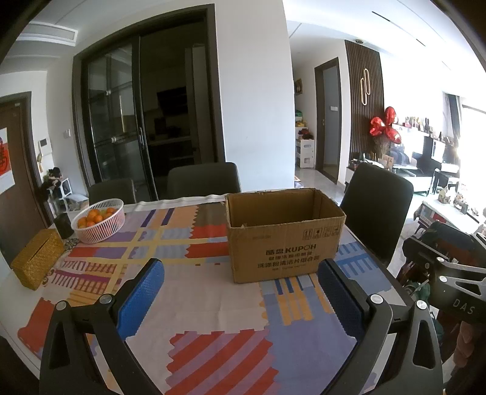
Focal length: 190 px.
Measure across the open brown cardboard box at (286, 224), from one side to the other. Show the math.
Actual size ≈ 20.5 cm
Edges: (283, 189), (291, 277)
Size in the image = sqrt((291 - 283)^2 + (277 - 189)^2) = 88 px
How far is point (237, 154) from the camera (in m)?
1.49
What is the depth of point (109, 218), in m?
0.54
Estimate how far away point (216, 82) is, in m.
1.21
